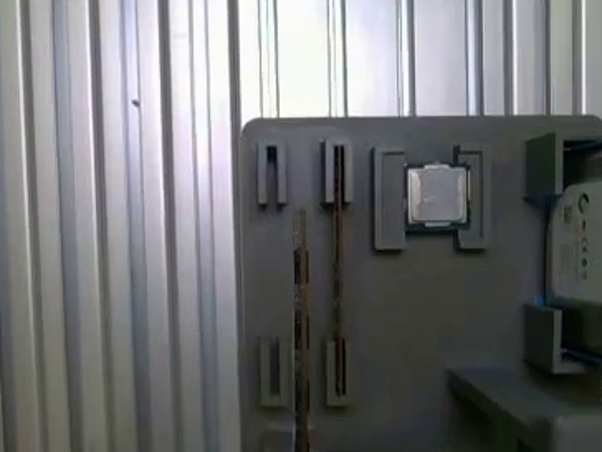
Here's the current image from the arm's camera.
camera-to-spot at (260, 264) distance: 14.6 inches.
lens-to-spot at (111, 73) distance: 14.7 inches.
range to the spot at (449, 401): 14.8 inches.
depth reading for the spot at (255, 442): 14.6 inches.
